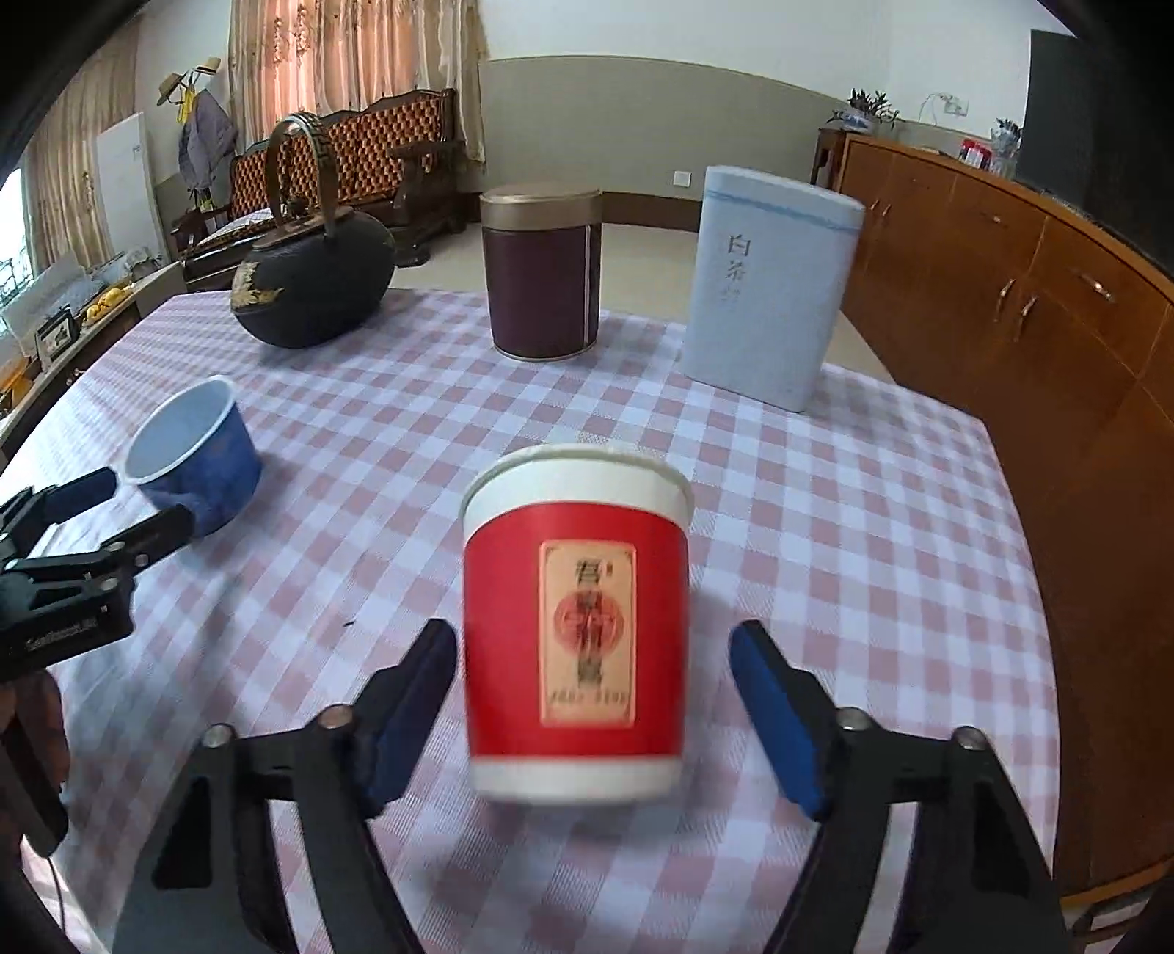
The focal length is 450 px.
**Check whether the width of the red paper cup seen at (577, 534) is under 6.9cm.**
yes

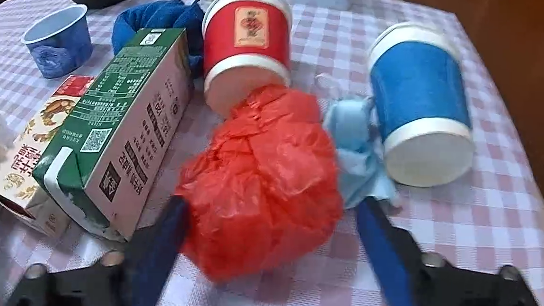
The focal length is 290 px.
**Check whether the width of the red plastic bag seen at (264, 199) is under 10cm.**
yes

